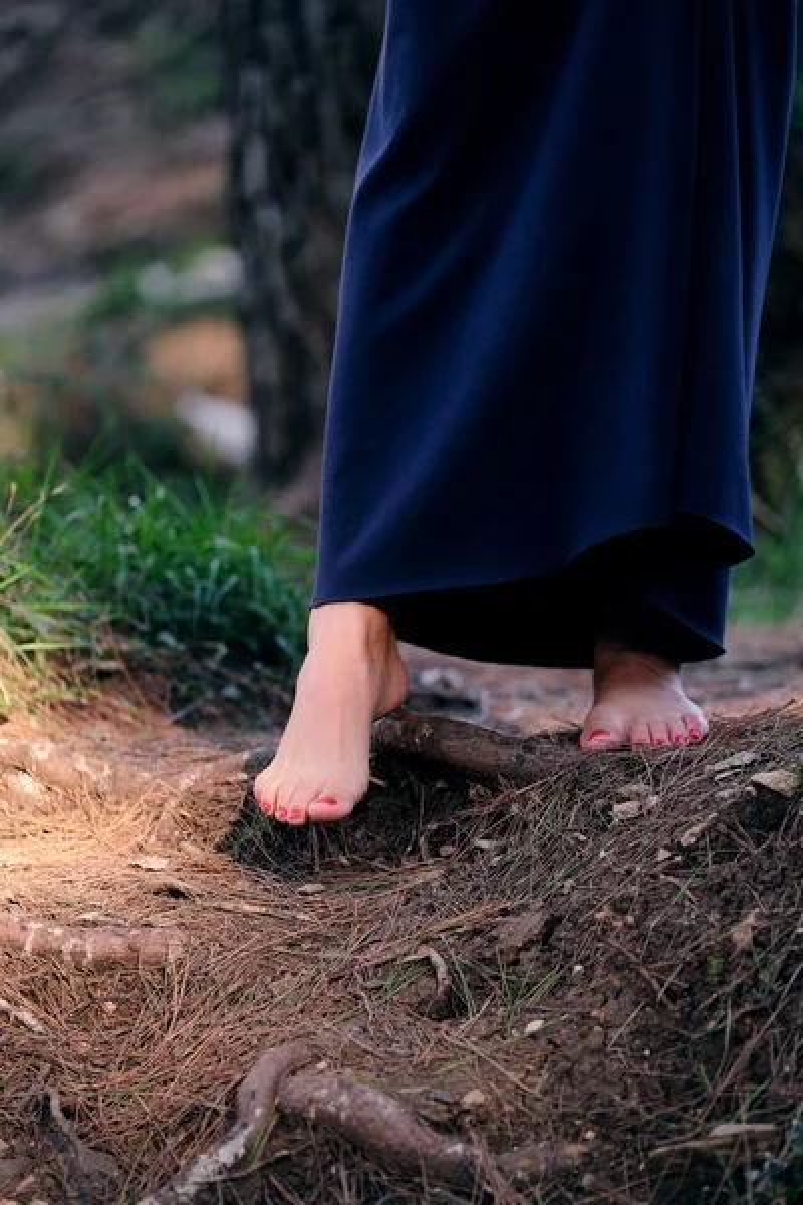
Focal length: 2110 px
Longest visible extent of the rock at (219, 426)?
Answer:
0.21 m or so.
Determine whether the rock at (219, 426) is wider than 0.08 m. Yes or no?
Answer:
yes
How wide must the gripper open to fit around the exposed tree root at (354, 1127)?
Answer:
Roughly 0.04 m.
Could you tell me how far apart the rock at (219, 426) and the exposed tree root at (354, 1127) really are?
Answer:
~3.42 m
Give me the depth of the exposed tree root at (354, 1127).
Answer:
Close to 1.35 m.
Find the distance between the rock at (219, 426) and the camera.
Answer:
About 4.67 m from the camera.
